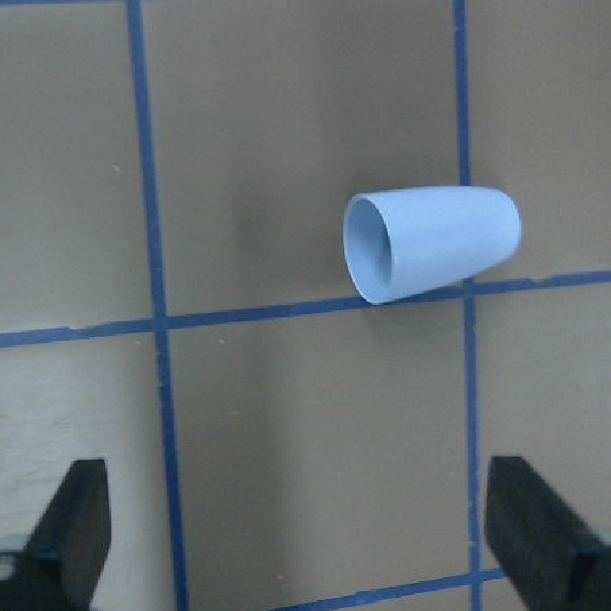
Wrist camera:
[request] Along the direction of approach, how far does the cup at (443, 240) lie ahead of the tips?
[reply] Still 27.0 cm.
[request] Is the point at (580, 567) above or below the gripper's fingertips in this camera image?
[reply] In the camera image, the point at (580, 567) is below the gripper's fingertips.
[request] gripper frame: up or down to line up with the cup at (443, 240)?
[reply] Move up.
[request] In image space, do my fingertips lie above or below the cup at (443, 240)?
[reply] In the picture, the fingertips are below the cup at (443, 240).
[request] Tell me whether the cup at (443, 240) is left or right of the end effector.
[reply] Right, no doubt.
